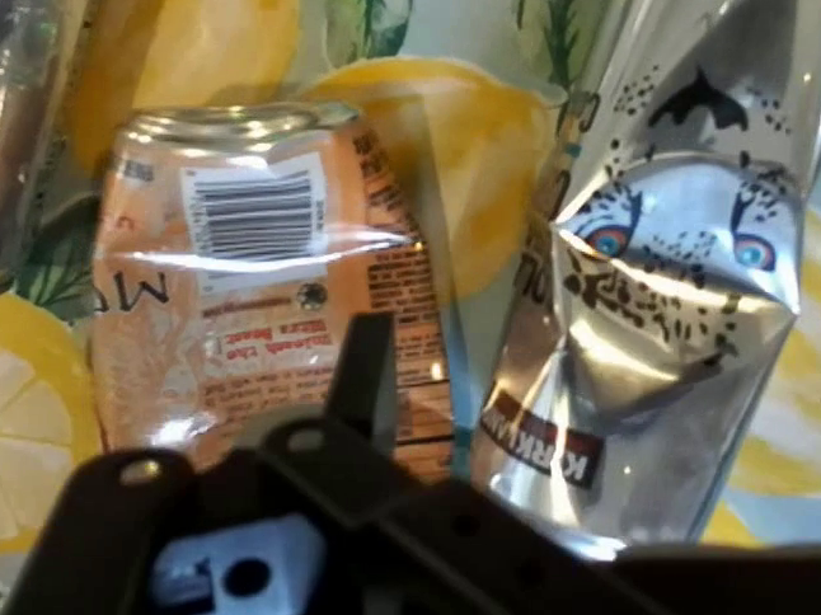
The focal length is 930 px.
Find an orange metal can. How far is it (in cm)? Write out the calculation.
Pixel: (258, 231)
Endpoints: (93, 281), (434, 292)
Size in the image = sqrt((434 - 93)^2 + (292 - 281)^2) = 341 px
Physical size ≈ 8.0 cm
Depth = focal length * physical size / size in the image = 930 * 8.0 / 341 = 21.8 cm
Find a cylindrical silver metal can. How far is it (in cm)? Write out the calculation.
Pixel: (653, 311)
Endpoints: (550, 165), (801, 232)
Size in the image = sqrt((801 - 550)^2 + (232 - 165)^2) = 260 px
Physical size ≈ 5.3 cm
Depth = focal length * physical size / size in the image = 930 * 5.3 / 260 = 19.0 cm
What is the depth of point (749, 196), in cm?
18.7
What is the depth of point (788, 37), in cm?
18.3
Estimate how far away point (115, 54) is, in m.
0.252
